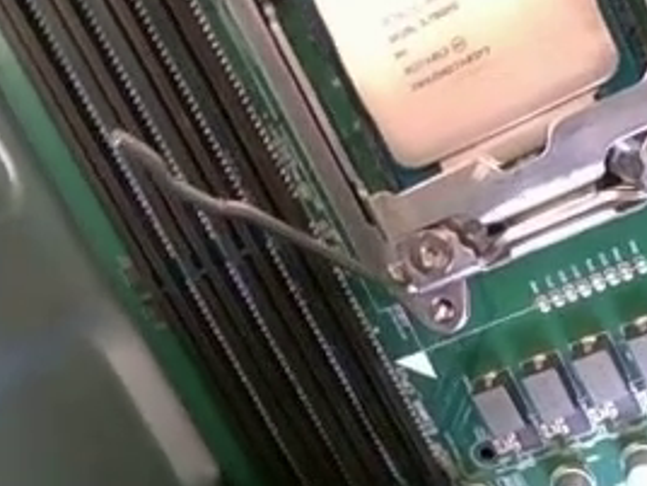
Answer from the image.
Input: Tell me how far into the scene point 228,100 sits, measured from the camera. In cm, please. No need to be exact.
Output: 18 centimetres
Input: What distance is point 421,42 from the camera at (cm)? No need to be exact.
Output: 16 centimetres
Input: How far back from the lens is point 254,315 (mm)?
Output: 197 millimetres
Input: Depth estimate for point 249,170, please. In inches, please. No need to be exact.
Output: 7 inches
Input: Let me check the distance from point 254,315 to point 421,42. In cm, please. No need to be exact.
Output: 7 centimetres
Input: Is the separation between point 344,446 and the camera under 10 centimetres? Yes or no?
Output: no
